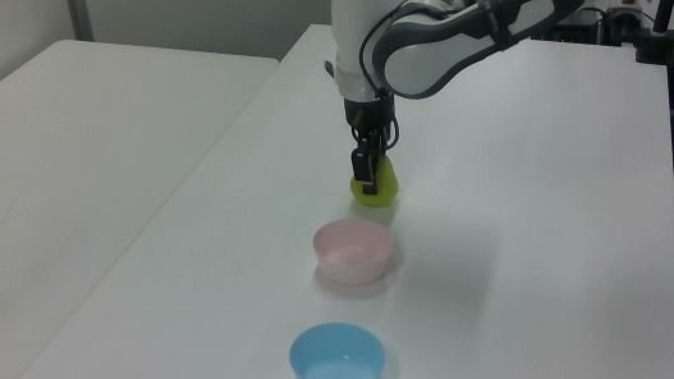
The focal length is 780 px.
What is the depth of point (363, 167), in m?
1.166
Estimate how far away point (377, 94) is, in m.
1.103
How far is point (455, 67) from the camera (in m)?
0.950
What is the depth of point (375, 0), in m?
1.013
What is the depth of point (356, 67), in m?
1.078
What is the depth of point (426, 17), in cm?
96.7
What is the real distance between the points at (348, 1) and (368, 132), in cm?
20.8
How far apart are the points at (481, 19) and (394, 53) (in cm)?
10.8
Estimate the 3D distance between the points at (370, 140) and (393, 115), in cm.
4.9
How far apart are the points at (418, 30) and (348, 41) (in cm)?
13.7
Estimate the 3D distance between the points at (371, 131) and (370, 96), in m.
0.064
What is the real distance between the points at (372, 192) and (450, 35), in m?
0.346
